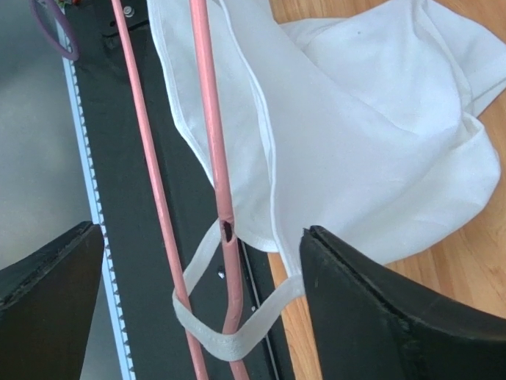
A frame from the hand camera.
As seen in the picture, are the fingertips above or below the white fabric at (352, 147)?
The fingertips appear below the white fabric at (352, 147) in the picture.

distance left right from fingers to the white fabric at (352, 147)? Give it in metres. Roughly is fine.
0.10 metres right or so.

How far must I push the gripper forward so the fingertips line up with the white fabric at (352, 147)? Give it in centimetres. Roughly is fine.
Close to 13 centimetres.

